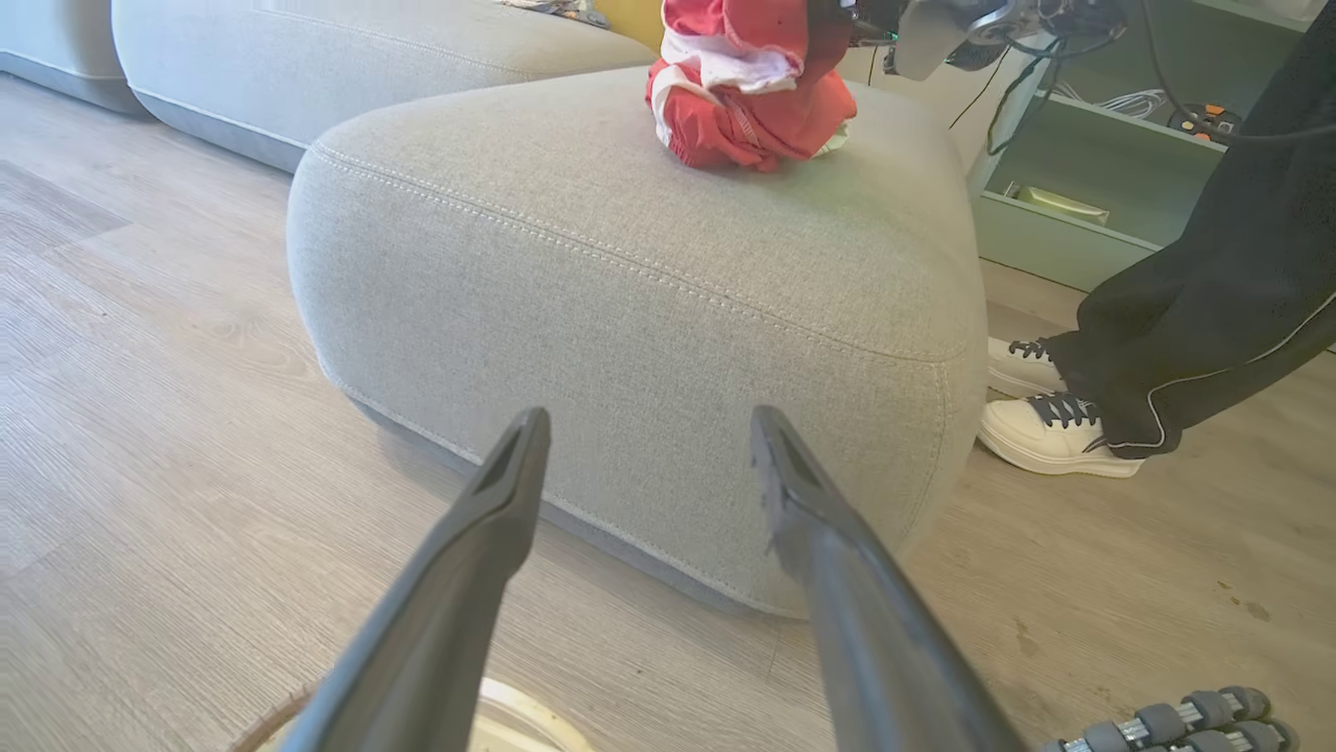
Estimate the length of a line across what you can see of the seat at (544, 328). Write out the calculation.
True size ≈ 54.7 cm
Endpoints: (298, 309), (987, 363)
Size in the image = √((987 − 298)² + (363 − 309)²) = 691 px
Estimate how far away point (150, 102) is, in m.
1.059
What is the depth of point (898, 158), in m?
0.506
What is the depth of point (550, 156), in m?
0.370
